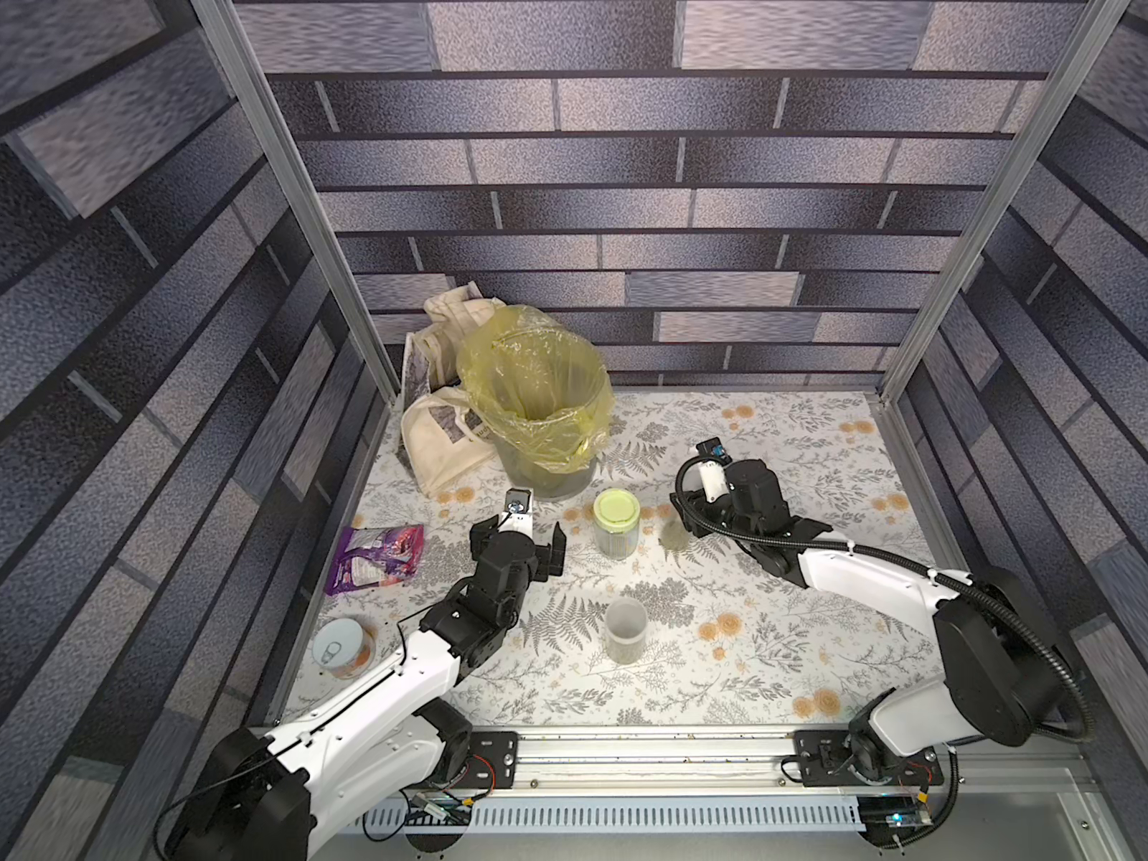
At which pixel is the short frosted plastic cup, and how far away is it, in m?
(626, 618), 0.766 m
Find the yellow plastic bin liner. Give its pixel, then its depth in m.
(537, 384), 1.022 m
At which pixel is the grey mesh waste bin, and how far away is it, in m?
(537, 481), 1.042 m
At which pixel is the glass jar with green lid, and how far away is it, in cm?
(618, 511), 87.3 cm
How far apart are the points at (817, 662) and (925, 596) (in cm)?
41.9
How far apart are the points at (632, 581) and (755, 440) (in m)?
0.43
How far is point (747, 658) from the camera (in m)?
0.85
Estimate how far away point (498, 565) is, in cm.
60.7
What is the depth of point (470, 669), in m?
0.61
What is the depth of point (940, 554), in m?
0.98
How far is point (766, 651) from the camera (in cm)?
85.5
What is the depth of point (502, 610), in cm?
65.0
